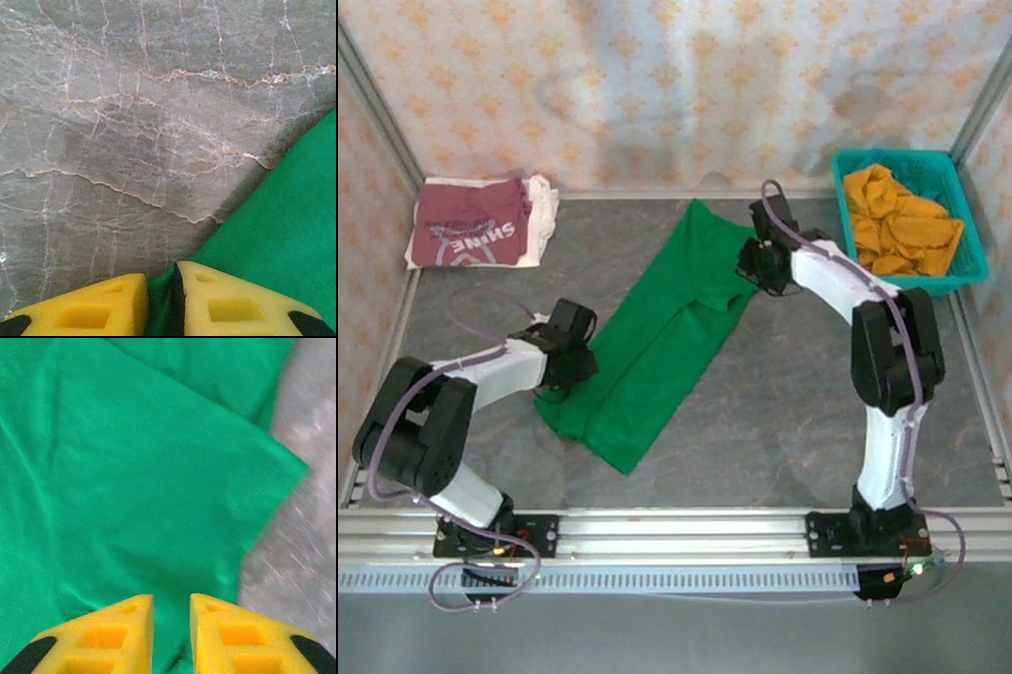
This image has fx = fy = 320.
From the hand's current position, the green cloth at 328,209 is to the right.
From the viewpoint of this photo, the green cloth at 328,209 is 0.093 meters away.
